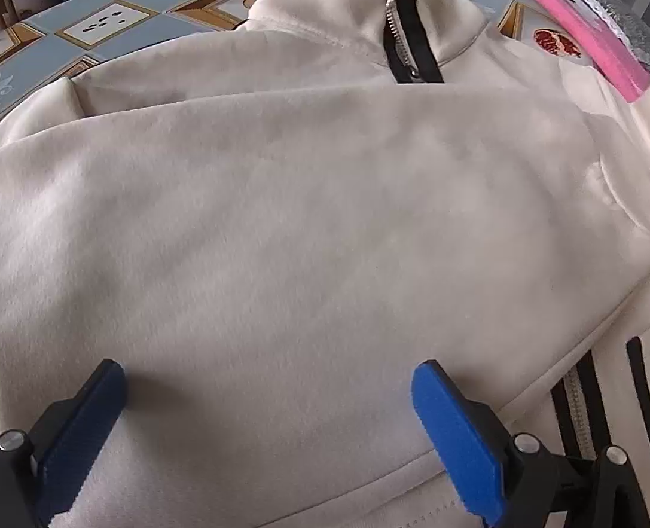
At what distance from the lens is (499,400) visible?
117 millimetres

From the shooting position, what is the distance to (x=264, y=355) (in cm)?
10.8

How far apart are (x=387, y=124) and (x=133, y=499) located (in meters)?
0.175

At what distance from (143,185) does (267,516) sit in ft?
0.400

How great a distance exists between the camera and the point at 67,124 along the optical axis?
0.125 meters

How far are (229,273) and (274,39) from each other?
140 millimetres

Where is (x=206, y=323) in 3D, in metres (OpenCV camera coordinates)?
(-0.036, 0.019, 0.108)

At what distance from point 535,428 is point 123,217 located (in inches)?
6.95

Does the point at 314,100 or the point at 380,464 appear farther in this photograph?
the point at 314,100

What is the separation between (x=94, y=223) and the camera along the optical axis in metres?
0.112

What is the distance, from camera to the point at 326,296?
119 millimetres

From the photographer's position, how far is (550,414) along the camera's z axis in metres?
0.121

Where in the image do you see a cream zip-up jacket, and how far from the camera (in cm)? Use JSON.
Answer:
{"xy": [265, 223], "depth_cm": 12.6}

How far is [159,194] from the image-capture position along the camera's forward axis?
0.123m

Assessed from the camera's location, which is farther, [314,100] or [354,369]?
[314,100]

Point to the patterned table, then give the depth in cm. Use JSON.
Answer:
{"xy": [37, 44], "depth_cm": 18.3}

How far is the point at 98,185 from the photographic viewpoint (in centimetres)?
11.8

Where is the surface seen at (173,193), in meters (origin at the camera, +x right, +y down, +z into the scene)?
(-0.055, -0.026, 0.124)

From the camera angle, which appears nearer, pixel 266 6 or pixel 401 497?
pixel 401 497
